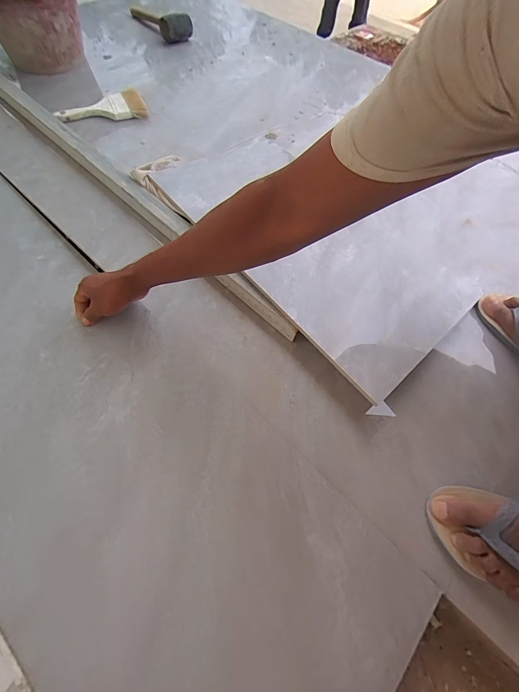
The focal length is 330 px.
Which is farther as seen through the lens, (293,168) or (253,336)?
(253,336)

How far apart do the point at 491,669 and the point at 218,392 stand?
454 millimetres

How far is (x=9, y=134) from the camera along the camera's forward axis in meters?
0.749

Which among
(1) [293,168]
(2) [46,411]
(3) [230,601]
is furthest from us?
(2) [46,411]

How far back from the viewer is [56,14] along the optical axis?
772 millimetres

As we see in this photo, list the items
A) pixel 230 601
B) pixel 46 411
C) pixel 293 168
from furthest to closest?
1. pixel 46 411
2. pixel 230 601
3. pixel 293 168

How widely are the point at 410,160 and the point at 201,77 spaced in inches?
38.42

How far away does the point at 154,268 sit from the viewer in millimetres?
434

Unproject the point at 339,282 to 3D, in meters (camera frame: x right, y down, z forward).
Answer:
(0.137, -0.115, 0.571)

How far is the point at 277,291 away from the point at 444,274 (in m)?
0.338

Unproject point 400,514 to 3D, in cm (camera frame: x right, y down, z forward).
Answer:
(17.9, 21.0, 46.0)

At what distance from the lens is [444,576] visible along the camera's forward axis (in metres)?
0.432

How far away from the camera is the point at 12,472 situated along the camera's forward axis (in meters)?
0.440

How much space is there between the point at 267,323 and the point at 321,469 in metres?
0.229

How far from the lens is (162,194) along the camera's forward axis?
0.626 meters

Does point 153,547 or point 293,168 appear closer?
point 293,168

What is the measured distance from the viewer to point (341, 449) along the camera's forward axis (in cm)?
48.6

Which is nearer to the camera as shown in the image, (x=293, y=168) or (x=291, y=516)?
(x=293, y=168)

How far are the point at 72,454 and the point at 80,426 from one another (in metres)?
0.035

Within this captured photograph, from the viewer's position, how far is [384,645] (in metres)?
0.398

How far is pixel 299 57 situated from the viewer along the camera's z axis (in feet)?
3.358

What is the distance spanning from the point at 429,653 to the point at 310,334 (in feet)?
1.321

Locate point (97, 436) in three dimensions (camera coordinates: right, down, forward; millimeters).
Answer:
(-219, 116, 462)
